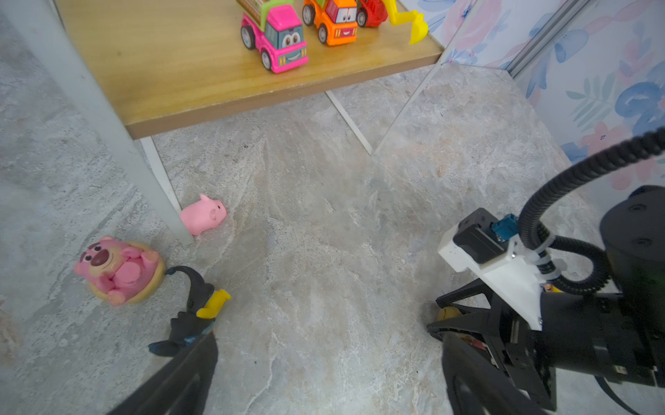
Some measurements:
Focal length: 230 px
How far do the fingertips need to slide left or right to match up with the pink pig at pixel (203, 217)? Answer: Maybe 12.8 centimeters to the left.
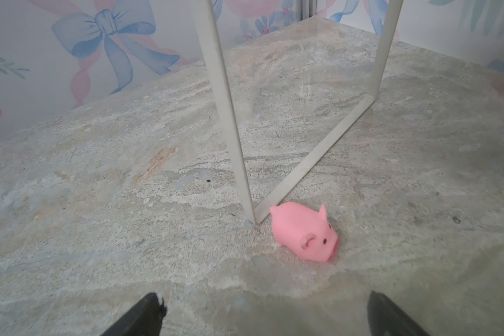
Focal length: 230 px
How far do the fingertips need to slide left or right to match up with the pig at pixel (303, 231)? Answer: Maybe 2.6 centimeters to the right.
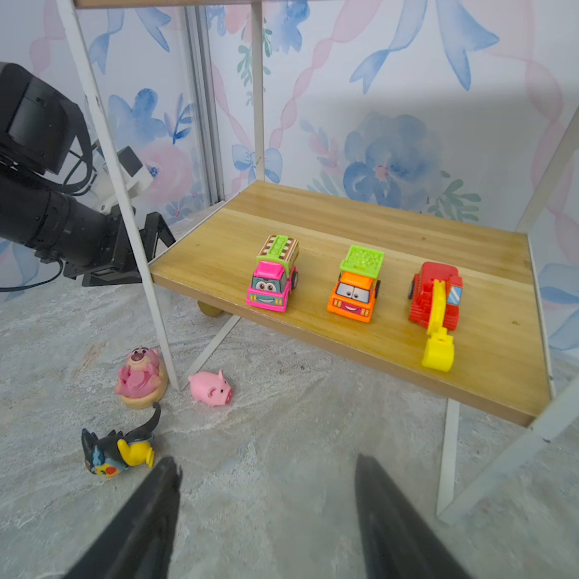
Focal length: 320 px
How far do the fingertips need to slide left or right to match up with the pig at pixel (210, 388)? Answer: Maybe 5.8 centimeters to the left.
